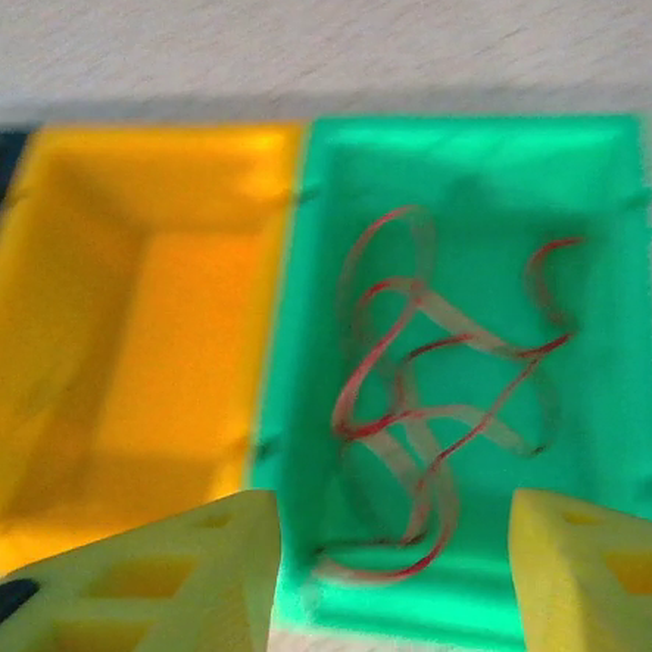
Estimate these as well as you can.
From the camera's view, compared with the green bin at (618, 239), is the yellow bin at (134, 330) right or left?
left
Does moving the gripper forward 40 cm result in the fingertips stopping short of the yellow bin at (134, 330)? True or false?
false
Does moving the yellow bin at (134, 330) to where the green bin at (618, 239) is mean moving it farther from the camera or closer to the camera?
closer
